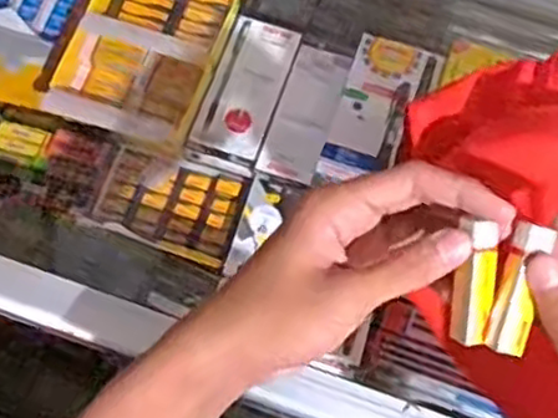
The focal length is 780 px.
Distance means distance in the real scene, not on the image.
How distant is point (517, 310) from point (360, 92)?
1.250 ft

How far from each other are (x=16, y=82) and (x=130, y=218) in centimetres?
18.2

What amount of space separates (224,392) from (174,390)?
0.080 ft

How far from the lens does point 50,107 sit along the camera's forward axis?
707 millimetres

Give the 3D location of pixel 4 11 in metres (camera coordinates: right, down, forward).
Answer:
(-0.266, -0.192, 0.768)

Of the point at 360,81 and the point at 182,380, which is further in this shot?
the point at 360,81

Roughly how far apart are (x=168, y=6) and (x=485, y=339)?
525 mm

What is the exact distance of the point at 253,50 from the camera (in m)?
0.754

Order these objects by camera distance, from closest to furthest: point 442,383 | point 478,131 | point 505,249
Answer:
point 505,249
point 478,131
point 442,383

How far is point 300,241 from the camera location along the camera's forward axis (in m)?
0.360

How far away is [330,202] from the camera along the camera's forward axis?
36.3 centimetres

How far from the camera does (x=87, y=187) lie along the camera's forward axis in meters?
0.745

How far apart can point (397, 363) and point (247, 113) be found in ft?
0.878

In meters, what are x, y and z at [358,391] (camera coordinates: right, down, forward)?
(0.047, 0.108, 0.464)

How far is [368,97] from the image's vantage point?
701 mm

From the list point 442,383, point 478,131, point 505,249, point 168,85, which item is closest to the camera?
point 505,249

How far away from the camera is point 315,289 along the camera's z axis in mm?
357

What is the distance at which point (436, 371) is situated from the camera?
2.167 feet

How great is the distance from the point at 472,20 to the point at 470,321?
1.818 feet

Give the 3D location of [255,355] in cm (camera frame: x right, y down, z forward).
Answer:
(-1.1, 6.7, 36.0)

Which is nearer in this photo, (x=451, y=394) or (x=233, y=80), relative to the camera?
(x=451, y=394)

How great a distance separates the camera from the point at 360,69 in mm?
713

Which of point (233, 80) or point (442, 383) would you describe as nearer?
point (442, 383)
